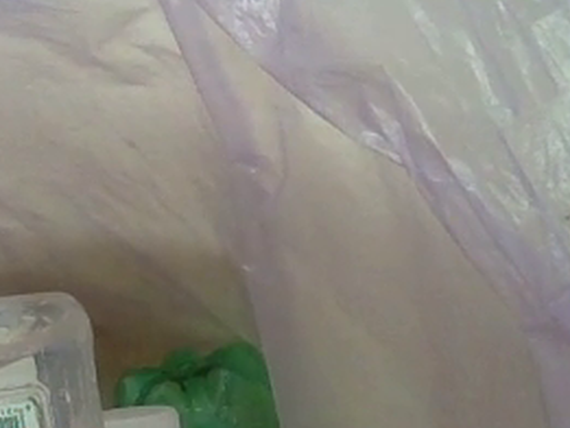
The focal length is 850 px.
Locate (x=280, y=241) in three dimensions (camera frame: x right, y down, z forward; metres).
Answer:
(-0.002, 0.007, 0.223)

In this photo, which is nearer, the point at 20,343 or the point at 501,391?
the point at 501,391

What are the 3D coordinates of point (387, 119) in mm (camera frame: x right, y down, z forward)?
(18, -17, 159)

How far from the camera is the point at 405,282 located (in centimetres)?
19.2

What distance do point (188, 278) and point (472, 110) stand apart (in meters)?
0.180

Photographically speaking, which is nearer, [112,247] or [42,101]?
[42,101]

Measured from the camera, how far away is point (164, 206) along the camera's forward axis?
0.897 feet

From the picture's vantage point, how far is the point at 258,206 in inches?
8.67

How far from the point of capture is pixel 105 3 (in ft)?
0.657

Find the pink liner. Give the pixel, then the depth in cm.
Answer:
[455,64], 15.0 cm

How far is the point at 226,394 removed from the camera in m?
0.319

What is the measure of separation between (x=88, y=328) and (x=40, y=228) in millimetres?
90

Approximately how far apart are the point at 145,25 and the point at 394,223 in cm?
7.7

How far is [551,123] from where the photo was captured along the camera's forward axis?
0.483 ft

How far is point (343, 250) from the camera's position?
0.204 metres

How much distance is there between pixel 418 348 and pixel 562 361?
0.047 m

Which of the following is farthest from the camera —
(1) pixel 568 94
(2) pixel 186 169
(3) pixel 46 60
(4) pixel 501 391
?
(2) pixel 186 169

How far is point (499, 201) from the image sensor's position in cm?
15.1
